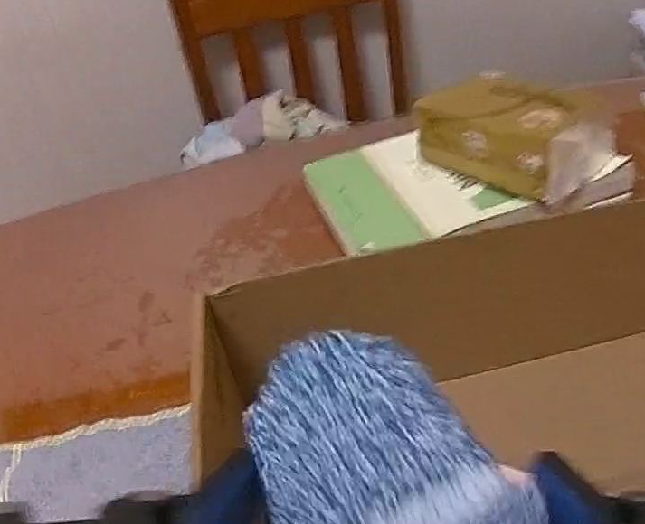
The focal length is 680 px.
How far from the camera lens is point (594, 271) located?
0.352 metres

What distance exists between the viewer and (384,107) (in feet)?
3.906

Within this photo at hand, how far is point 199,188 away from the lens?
63.1cm

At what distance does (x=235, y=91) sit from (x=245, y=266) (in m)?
0.695

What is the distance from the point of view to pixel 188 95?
117.8 centimetres

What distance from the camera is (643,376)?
365 millimetres

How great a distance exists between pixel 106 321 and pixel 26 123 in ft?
2.653

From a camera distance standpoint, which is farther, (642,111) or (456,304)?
(642,111)

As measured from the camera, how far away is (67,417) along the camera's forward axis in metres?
0.429

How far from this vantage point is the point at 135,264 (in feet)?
1.814

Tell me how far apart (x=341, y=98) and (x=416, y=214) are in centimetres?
72.9

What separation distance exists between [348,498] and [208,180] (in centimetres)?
54.9

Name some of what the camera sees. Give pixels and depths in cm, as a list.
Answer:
- tissue pack (495, 131): 46.9 cm
- soft blue-and-white roll (386, 492): 11.6 cm

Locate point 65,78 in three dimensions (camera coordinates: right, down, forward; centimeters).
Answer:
(-46.2, -33.0, 111.3)

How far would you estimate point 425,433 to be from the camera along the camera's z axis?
0.409 ft

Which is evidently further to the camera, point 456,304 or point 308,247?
point 308,247

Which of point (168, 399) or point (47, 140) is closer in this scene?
point (168, 399)

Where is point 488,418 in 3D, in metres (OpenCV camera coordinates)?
(0.093, 0.088, 0.365)
